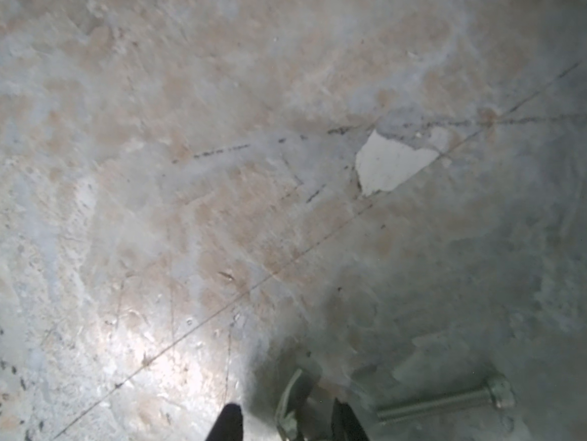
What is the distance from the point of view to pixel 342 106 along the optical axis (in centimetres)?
9.5

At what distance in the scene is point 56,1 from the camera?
3.76 inches

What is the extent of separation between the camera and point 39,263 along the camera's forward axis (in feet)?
0.336

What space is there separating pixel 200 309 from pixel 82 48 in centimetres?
7.9

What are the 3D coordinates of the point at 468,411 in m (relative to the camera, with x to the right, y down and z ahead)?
(0.051, 0.052, 0.101)

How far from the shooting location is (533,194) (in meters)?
0.095

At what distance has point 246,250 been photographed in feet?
0.326

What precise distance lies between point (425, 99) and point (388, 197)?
0.026 m

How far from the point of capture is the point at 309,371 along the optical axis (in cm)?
10.2

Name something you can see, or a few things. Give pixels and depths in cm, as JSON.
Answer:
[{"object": "silver screw", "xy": [446, 401], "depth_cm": 10.1}, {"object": "silver nut", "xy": [302, 423], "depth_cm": 10.3}]

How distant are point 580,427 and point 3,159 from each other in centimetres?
18.5

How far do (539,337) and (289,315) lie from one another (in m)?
0.070

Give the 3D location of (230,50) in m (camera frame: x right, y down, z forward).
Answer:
(-0.018, -0.044, 0.095)

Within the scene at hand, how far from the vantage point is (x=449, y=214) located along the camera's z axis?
9.6 cm

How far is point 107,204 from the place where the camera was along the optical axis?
0.100 meters
